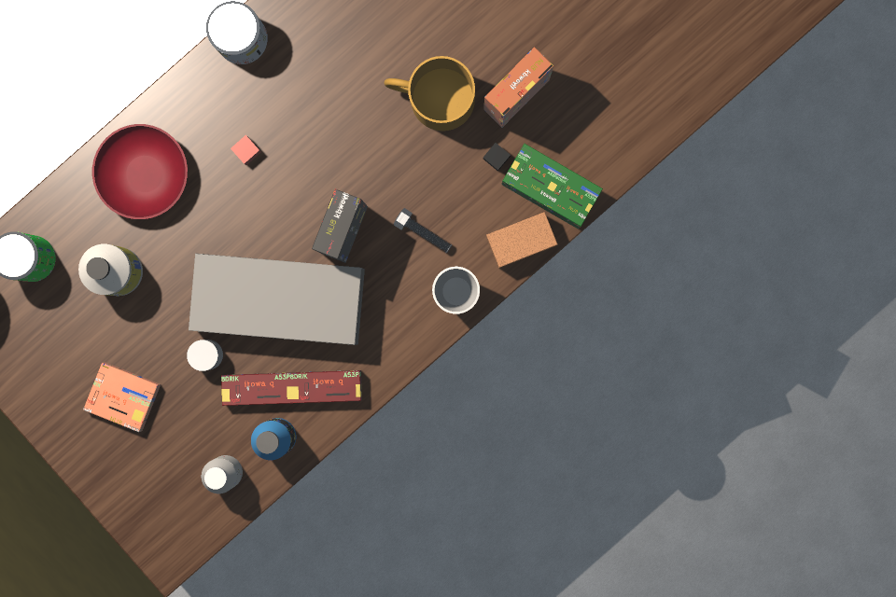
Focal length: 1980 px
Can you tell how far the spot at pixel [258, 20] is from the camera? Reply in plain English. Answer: From where the picture was taken, the spot at pixel [258, 20] is about 2.72 meters away.
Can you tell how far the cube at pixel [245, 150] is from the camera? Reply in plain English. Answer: From where the picture was taken, the cube at pixel [245, 150] is about 2.80 meters away.
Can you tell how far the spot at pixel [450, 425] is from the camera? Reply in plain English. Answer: From where the picture was taken, the spot at pixel [450, 425] is about 3.65 meters away.
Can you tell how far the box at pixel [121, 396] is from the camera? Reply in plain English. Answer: From where the picture was taken, the box at pixel [121, 396] is about 2.79 meters away.
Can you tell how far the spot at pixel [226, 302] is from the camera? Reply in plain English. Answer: From where the picture was taken, the spot at pixel [226, 302] is about 2.74 meters away.
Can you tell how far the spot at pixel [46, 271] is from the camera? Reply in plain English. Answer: From where the picture was taken, the spot at pixel [46, 271] is about 2.79 meters away.
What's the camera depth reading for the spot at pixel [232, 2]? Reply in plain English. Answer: Along the camera's viewing axis, the spot at pixel [232, 2] is 2.72 meters out.
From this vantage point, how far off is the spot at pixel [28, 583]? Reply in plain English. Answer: As far as I can tell, the spot at pixel [28, 583] is 2.96 meters from the camera.
